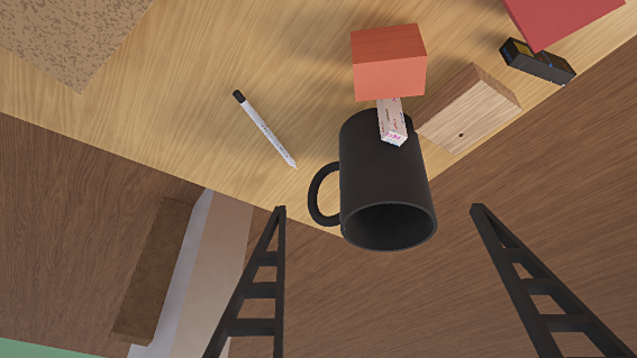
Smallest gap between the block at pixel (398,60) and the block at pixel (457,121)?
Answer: 1.5 inches
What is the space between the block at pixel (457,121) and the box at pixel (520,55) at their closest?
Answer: 0.7 inches
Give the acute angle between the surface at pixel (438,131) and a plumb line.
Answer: 90 deg
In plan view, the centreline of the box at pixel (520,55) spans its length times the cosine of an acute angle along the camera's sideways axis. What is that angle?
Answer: 22 deg
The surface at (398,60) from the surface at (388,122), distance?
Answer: 2.3 inches
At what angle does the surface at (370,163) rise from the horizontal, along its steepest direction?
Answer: 90 deg
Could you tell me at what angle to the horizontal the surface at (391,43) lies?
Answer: 90 deg
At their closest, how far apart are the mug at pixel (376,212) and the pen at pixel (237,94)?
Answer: 1.4 inches
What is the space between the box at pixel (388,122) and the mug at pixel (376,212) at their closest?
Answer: 0.2 inches
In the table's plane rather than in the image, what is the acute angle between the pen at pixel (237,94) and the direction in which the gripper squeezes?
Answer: 62 deg
